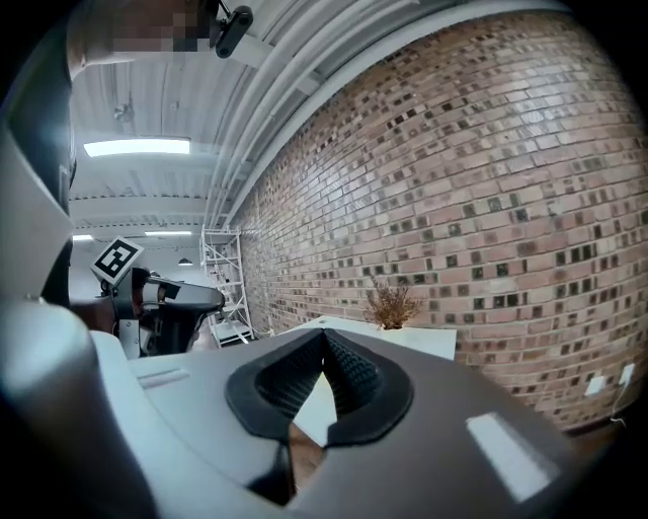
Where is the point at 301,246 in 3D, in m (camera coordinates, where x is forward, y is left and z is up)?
(1.184, 0.186, 0.074)

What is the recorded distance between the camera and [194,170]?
193.0cm

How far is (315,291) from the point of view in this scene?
109.7 centimetres

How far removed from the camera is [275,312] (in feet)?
5.176

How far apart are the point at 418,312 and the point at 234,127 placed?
81.21 inches

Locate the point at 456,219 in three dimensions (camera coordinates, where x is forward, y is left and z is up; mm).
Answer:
(484, -513, 144)

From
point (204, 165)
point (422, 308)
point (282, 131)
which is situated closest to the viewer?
point (422, 308)

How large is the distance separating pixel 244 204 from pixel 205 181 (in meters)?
1.158

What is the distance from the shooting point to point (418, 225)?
59.4cm

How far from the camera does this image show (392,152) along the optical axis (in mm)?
637

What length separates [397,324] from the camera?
0.502 metres

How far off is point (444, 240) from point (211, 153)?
2894 millimetres

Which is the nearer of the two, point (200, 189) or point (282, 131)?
point (282, 131)

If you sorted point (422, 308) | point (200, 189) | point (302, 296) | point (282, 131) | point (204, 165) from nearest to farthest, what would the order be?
point (422, 308) < point (302, 296) < point (282, 131) < point (204, 165) < point (200, 189)

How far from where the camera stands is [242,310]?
8.372ft

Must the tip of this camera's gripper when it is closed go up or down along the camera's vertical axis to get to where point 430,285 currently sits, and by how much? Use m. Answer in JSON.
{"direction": "down", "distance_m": 0.070}

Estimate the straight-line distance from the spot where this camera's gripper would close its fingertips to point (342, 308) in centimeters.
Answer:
86.5

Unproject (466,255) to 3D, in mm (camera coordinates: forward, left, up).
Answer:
(465, -541, 1)

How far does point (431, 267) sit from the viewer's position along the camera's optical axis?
56.4 cm

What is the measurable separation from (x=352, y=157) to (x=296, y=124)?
35.18 inches

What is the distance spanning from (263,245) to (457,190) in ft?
5.720

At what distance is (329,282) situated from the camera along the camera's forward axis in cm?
98.8

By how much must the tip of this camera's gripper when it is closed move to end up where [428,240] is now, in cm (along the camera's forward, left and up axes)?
(46.2, -44.0, 11.8)

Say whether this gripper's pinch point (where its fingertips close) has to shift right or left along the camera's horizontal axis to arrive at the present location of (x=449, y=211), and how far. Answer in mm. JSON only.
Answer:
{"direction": "right", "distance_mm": 501}

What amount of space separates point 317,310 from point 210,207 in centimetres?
304.8

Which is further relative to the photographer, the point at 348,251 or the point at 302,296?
the point at 302,296

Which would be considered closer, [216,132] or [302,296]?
[302,296]
